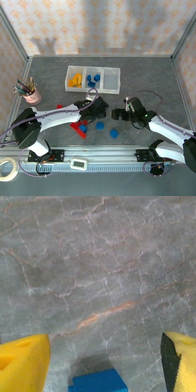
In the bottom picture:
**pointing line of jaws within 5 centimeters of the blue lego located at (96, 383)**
no

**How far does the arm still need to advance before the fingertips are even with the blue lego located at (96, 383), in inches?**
1.4 inches

